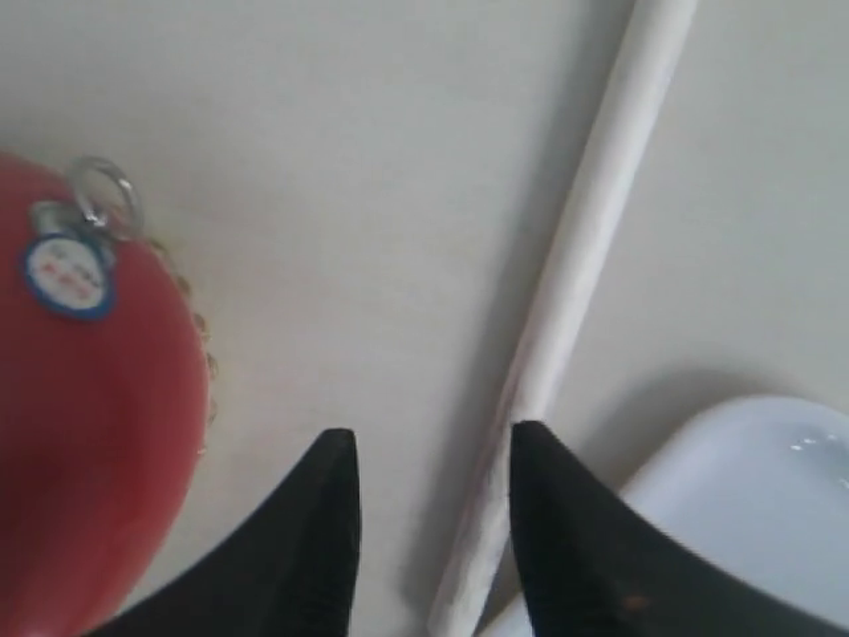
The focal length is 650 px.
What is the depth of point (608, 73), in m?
0.17
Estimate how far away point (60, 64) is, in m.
0.19
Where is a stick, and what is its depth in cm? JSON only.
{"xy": [658, 25], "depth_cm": 16.7}
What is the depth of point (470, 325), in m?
0.18
